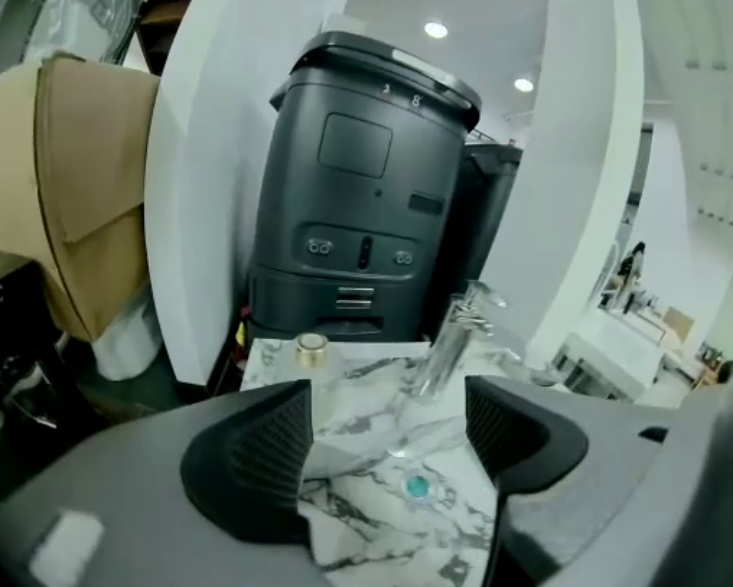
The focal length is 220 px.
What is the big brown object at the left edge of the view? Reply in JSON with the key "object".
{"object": "cardboard box"}
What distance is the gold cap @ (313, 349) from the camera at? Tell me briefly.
It's 0.196 meters away.
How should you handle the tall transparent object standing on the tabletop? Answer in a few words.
Gently, with a light grip
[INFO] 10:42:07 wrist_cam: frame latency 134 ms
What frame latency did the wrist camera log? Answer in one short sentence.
The logged frame latency was 134 ms.
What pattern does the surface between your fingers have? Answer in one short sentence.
It has a white marble pattern with dark grey veins.
